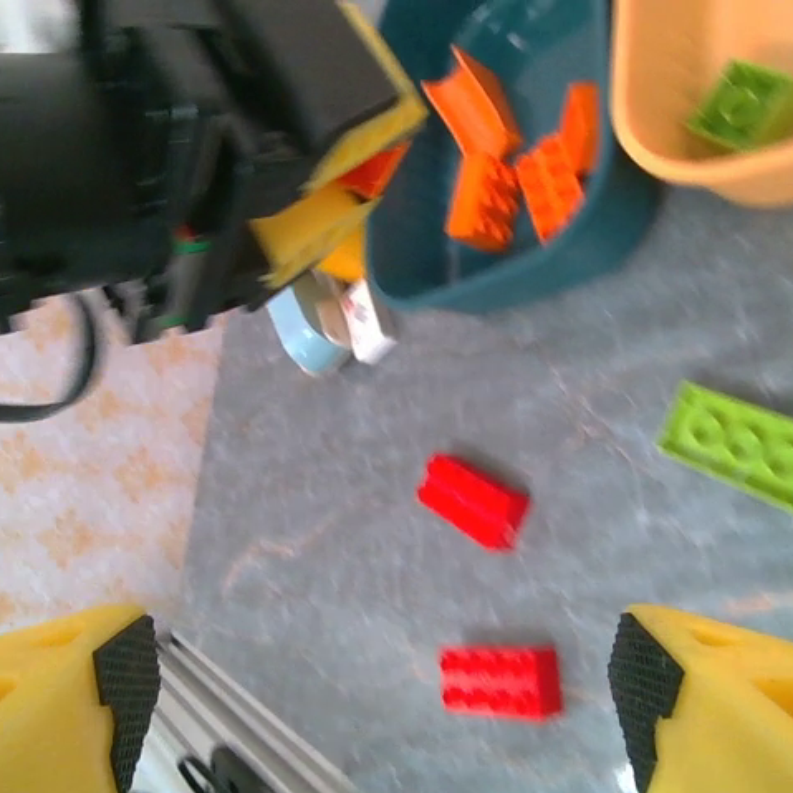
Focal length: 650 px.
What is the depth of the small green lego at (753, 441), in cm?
25.4
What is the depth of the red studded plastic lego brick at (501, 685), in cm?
29.6
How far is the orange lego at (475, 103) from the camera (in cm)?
39.6
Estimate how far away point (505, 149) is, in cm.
39.1
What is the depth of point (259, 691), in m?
0.515
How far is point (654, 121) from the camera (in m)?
0.272
